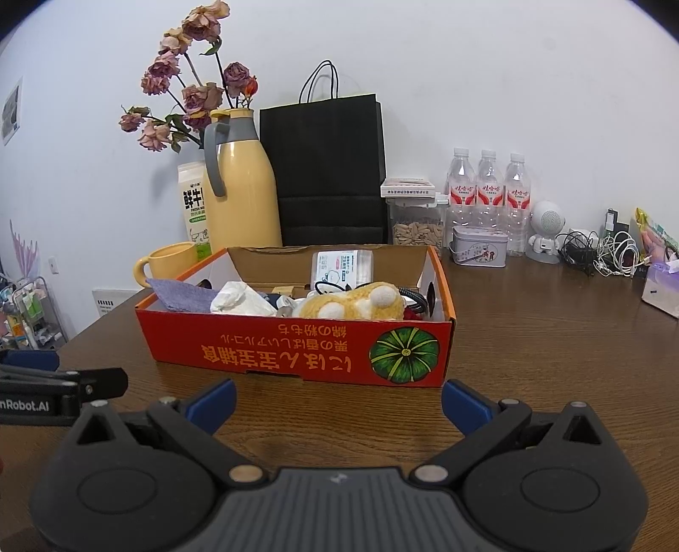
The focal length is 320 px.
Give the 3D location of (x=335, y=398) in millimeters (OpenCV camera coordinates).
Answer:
(-4, 81, 272)

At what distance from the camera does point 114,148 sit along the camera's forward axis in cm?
76.3

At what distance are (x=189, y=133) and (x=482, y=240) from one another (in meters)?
0.660

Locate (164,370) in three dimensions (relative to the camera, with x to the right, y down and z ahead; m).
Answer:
(-0.199, 0.072, 0.314)

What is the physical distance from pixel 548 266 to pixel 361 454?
0.576 meters

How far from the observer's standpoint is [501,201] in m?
0.575

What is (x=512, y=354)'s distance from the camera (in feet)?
1.021

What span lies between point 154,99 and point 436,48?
0.786 meters

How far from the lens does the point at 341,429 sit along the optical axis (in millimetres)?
240

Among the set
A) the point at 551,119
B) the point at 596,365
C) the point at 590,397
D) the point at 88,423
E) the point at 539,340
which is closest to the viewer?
the point at 88,423

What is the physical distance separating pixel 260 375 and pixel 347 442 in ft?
0.401

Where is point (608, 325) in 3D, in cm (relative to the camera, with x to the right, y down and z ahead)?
(39.1, 2.8, 33.6)

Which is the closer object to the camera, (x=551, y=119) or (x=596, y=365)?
(x=596, y=365)

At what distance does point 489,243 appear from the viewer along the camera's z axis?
1.776 feet

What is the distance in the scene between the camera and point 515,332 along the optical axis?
0.349 m

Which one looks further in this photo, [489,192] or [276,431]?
[489,192]

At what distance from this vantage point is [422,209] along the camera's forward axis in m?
0.550

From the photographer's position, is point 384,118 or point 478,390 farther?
point 384,118

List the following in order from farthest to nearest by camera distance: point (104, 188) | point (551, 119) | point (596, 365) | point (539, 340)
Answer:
point (104, 188)
point (551, 119)
point (539, 340)
point (596, 365)

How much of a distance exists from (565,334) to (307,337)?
32.6 cm

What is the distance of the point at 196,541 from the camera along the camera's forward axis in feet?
0.115

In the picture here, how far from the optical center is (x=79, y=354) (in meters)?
0.348

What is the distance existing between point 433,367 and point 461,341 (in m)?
0.100
